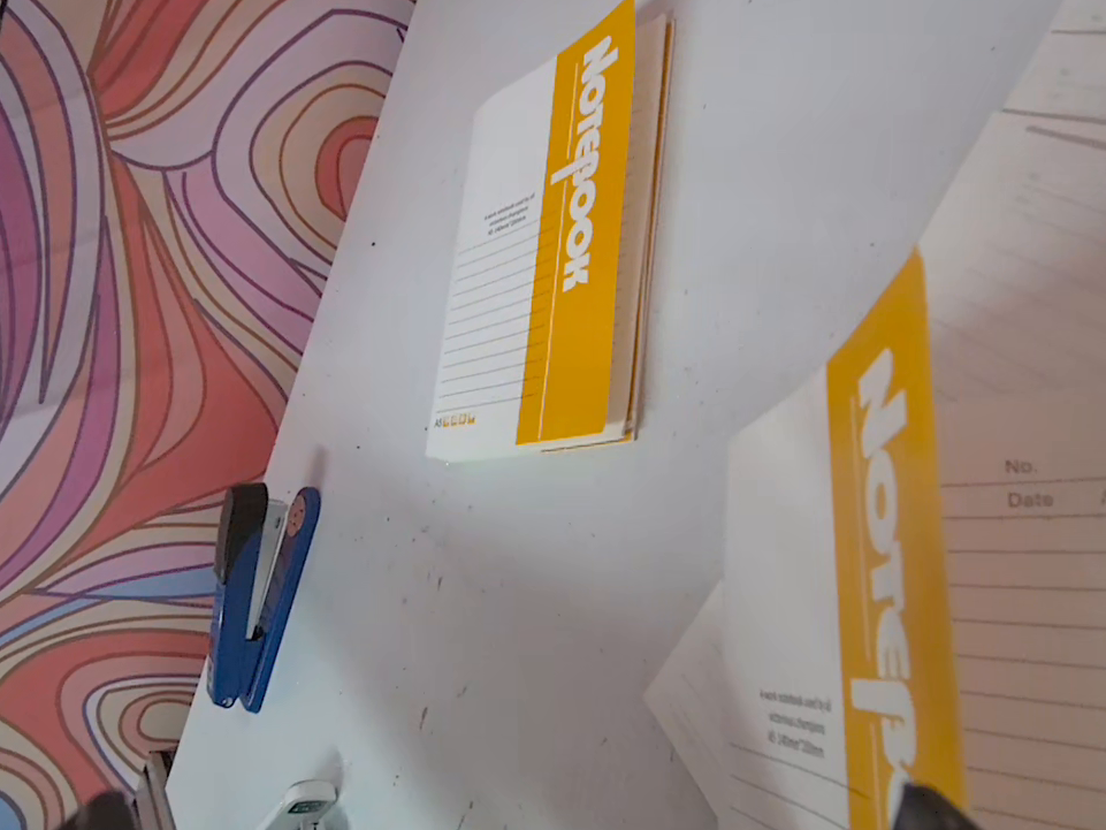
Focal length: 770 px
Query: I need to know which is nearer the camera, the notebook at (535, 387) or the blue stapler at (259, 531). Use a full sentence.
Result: Looking at the notebook at (535, 387) and the blue stapler at (259, 531), what sits nearer the lens is the notebook.
